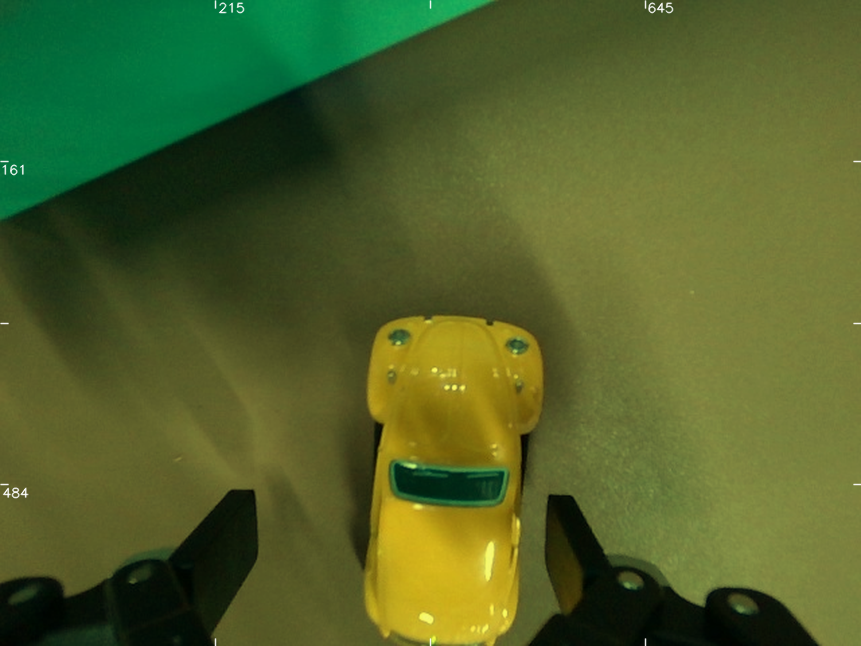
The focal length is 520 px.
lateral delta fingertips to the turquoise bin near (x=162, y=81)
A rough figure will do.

5cm left.

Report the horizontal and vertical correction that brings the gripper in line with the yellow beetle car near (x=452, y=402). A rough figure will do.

1cm right and 5cm up.

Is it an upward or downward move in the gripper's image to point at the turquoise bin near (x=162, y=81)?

Up.

